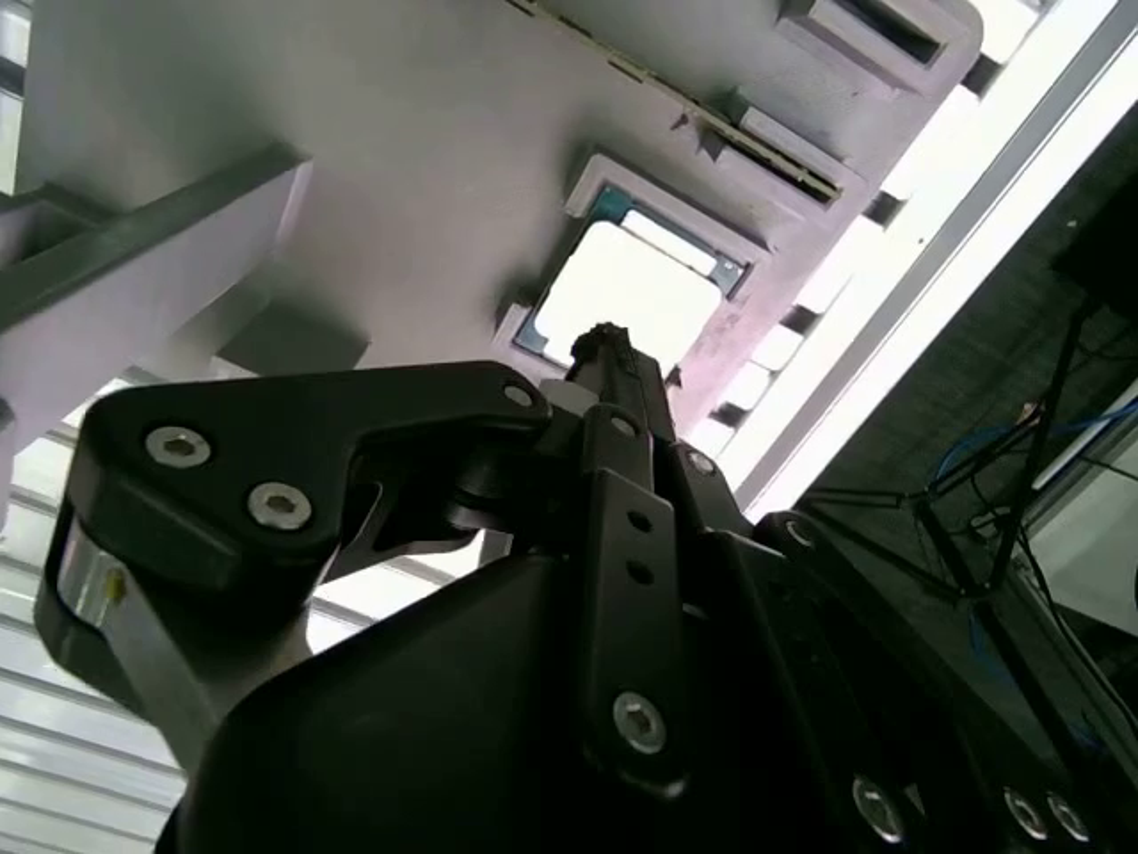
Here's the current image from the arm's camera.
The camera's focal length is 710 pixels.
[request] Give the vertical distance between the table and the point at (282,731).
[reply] 170 mm
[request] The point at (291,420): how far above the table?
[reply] 130 mm
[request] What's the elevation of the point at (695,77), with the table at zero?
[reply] 0 mm
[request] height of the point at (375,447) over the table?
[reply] 127 mm
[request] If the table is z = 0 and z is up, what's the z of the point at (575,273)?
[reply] 18 mm
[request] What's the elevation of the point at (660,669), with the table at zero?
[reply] 157 mm
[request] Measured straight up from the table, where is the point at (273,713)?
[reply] 168 mm
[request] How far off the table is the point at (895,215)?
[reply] 0 mm
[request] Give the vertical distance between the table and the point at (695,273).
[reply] 19 mm
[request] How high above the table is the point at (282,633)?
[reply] 153 mm
